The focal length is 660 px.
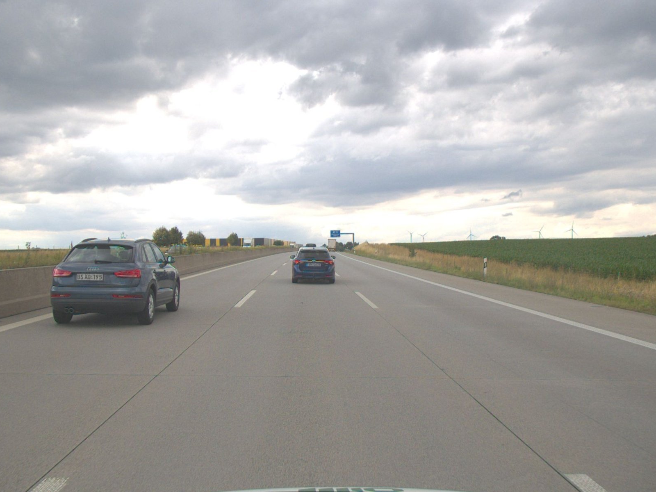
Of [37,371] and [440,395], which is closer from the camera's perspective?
[440,395]

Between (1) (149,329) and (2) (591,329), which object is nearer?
(1) (149,329)

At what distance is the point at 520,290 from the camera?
24154 millimetres

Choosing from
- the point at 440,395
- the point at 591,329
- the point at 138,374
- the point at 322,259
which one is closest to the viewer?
the point at 440,395

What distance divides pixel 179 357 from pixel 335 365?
2.20 m

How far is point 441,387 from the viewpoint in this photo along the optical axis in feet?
23.9

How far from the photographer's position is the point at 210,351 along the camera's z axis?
950 centimetres

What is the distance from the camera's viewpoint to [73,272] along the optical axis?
380 inches

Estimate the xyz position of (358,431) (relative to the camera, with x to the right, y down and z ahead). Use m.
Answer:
(0.26, 1.48, 5.55)

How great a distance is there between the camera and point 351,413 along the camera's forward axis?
20.0 feet

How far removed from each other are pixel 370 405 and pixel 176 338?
521 cm

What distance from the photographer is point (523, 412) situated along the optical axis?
6.28 m

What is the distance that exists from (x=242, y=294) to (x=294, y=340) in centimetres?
948

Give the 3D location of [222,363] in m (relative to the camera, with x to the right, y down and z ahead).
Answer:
(-1.36, 1.45, 8.54)

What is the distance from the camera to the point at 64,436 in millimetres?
5234

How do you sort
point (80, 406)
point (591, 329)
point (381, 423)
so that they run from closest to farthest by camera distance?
point (381, 423) < point (80, 406) < point (591, 329)

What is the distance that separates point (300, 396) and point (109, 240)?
5.20m

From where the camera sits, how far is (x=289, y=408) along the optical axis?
620 centimetres

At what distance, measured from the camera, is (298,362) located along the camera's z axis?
874 cm

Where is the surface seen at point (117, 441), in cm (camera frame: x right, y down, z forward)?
(-165, 146, 516)

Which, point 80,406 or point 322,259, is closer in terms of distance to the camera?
point 80,406

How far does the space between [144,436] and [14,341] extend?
232 inches

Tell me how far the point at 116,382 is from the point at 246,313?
7.55 metres
